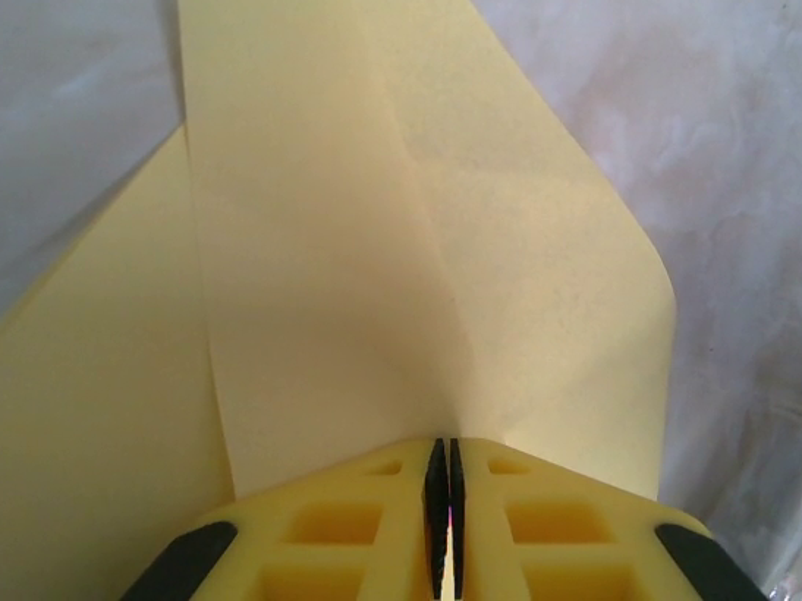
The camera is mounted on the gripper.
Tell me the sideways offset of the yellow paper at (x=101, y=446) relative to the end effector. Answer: 1.5 in left
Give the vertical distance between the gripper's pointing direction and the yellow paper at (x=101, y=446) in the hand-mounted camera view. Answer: 1.0 in up
